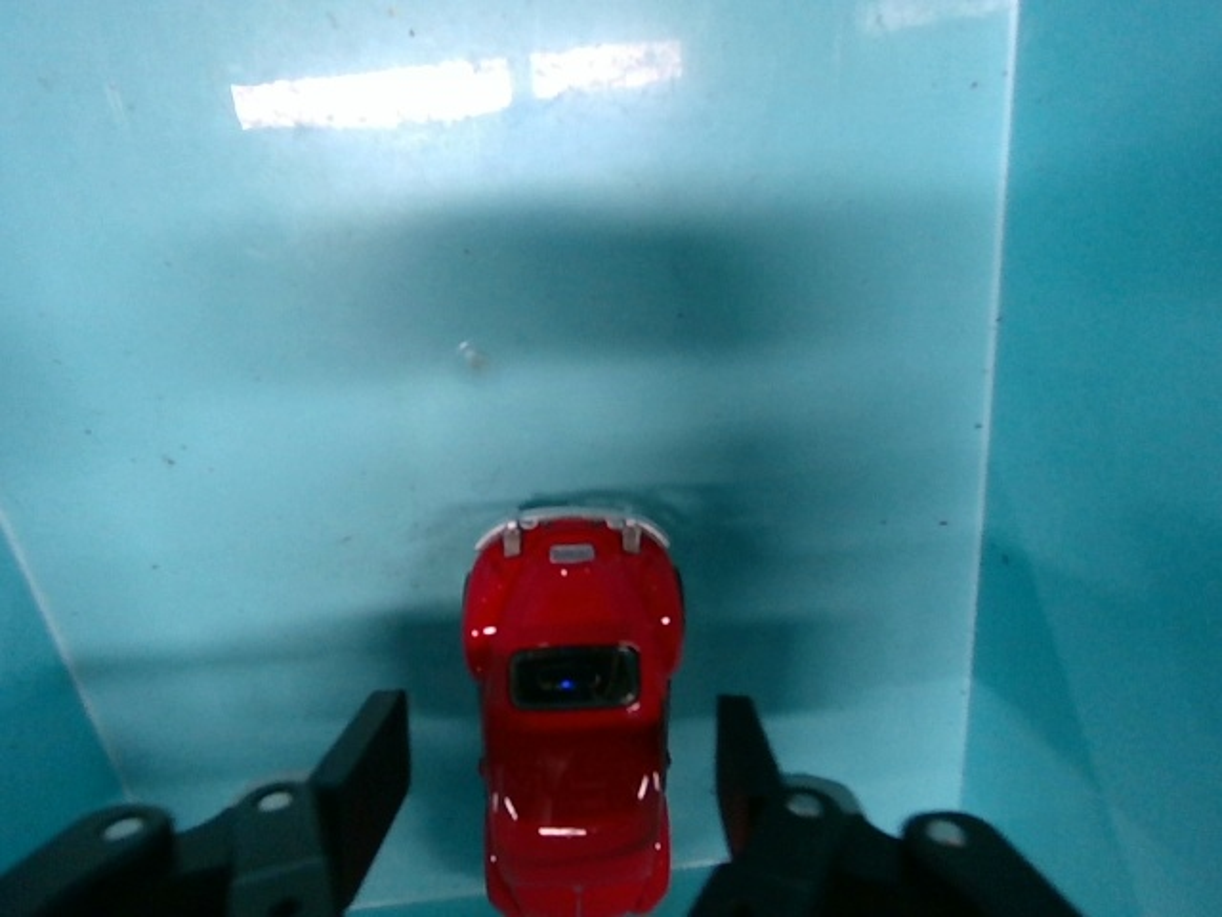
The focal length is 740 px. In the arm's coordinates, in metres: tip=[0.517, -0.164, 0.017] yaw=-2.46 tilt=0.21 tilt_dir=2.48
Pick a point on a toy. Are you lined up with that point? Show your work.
Toy: pixel (573, 736)
Going straight down, the gripper lands at: (567, 730)
Offset right in the image ≈ 0.002 m
Offset up in the image ≈ 0.012 m
Image right, in the arm's axes = (cos(yaw), sin(yaw)) = (cos(-2.46), sin(-2.46)) = (-0.777, -0.630)
Image up, in the arm's axes = (-sin(yaw), cos(yaw)) = (0.630, -0.777)
Move = offset right × image right + offset up × image up = 0.002 × (-0.777, -0.630) + 0.012 × (0.630, -0.777) = (0.006, -0.011) m
New position = tip + move = (0.517, -0.164) + (0.006, -0.011) = (0.523, -0.175) m
Distance to move = √(0.006² + (-0.011)²) = 0.013 m
Lined up (within 0.02 m)? 0.013 < 0.02, so yes
